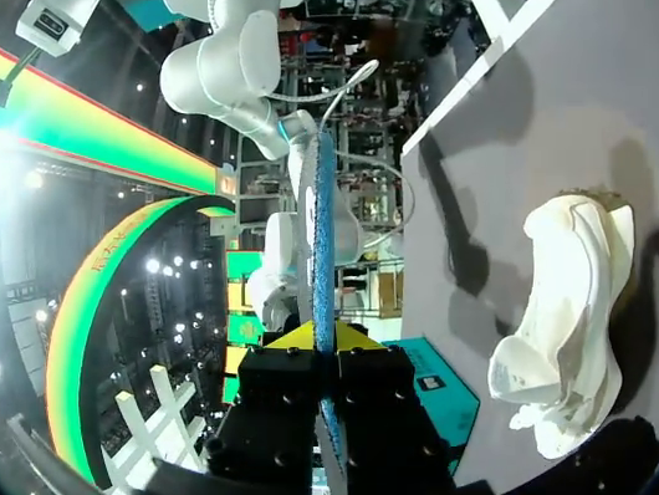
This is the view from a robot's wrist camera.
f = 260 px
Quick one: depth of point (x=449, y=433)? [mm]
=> Looks like 389mm.
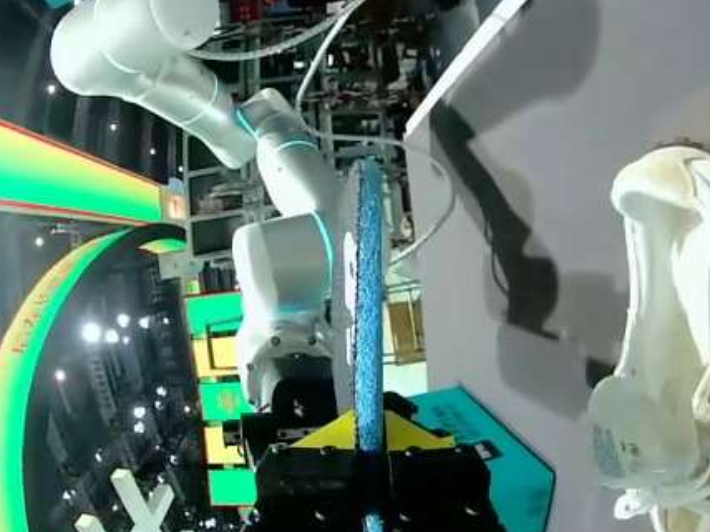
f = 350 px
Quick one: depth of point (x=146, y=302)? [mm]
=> Looks like 5661mm.
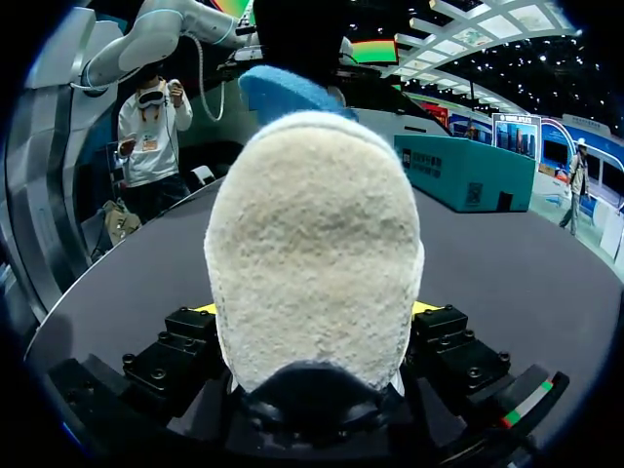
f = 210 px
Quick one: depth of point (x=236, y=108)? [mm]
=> Looks like 2158mm.
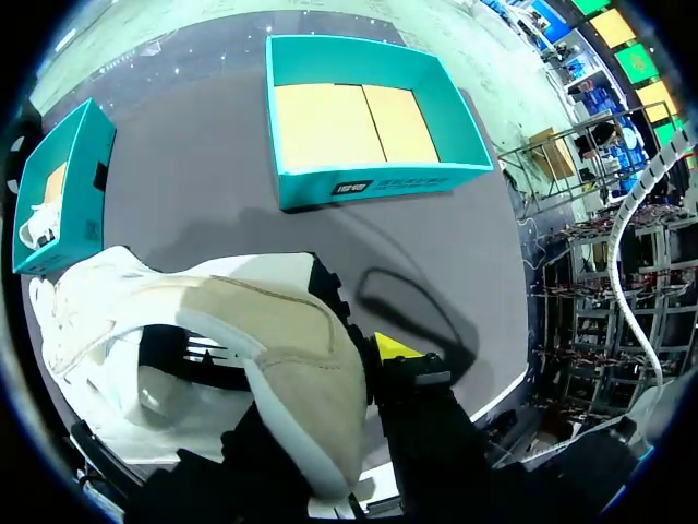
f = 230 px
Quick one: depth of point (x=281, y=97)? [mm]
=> Looks like 382mm.
